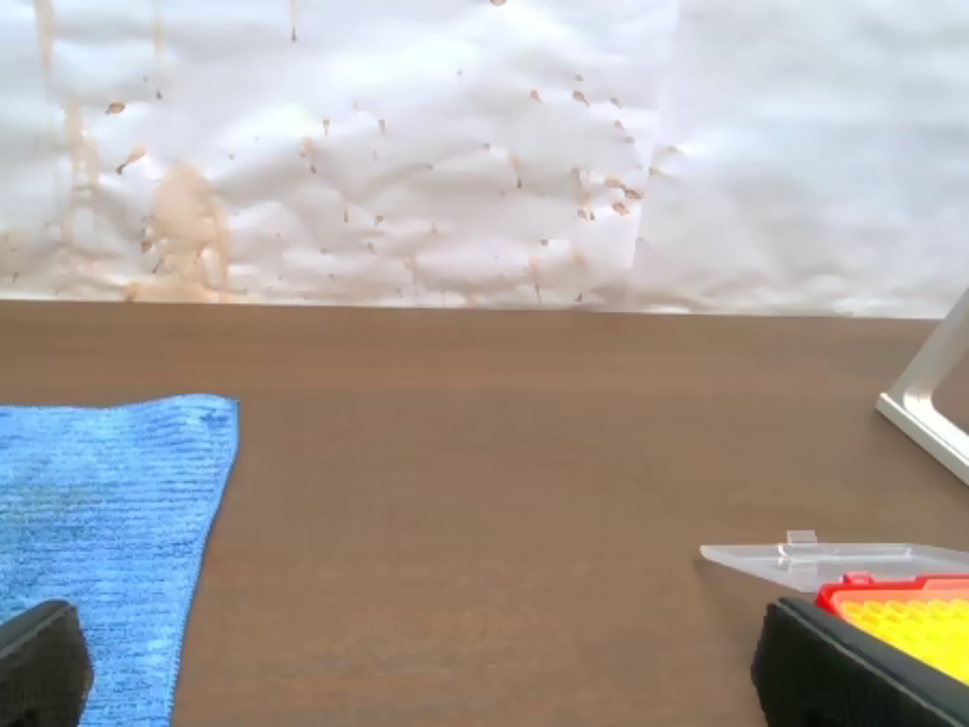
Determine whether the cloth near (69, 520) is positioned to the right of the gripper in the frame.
no
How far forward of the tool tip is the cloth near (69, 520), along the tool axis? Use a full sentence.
Counting only the direction the gripper points, the cloth near (69, 520) is ahead of the jaw tips by 0.205 metres.
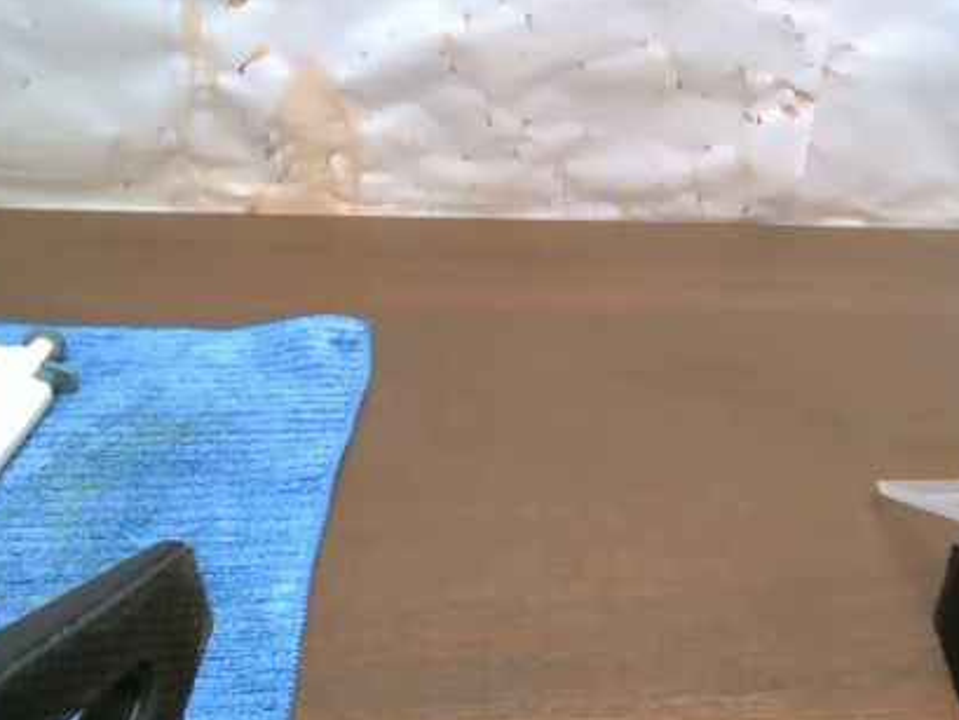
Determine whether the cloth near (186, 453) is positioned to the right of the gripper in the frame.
no
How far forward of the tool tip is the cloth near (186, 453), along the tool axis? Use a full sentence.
Counting only the direction the gripper points, the cloth near (186, 453) is ahead of the jaw tips by 0.205 metres.
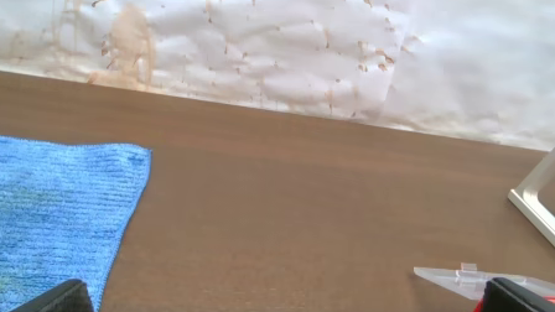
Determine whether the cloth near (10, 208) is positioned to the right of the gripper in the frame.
no
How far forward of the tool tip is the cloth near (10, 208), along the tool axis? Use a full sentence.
Counting only the direction the gripper points, the cloth near (10, 208) is ahead of the jaw tips by 0.196 metres.
